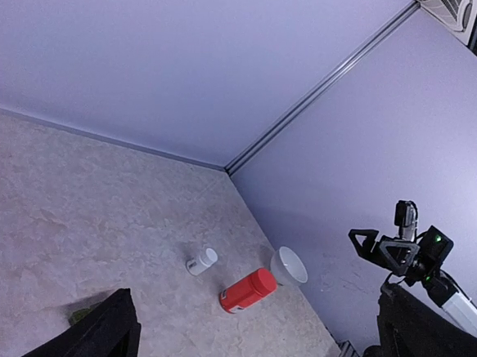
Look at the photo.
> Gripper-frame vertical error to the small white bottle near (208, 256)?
down 28.9 centimetres
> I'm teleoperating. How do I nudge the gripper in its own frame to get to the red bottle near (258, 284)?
right 1.0 centimetres, down 32.1 centimetres, forward 27.8 centimetres
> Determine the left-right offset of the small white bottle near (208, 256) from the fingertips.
left 8.3 centimetres
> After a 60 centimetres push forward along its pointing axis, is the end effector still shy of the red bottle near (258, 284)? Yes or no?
no
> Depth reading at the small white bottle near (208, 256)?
50.5 centimetres
